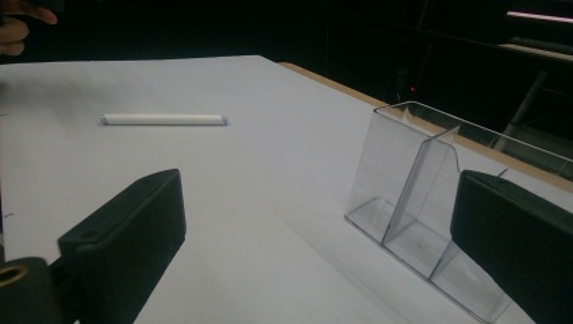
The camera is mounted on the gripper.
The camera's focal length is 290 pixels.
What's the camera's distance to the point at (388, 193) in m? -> About 0.221 m
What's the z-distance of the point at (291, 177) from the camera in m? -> About 0.308 m
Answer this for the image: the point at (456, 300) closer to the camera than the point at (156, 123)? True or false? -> True
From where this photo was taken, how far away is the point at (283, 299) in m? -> About 0.187 m
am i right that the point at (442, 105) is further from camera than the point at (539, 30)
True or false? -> True
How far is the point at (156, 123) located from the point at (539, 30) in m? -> About 1.589 m
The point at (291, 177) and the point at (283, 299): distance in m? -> About 0.141 m
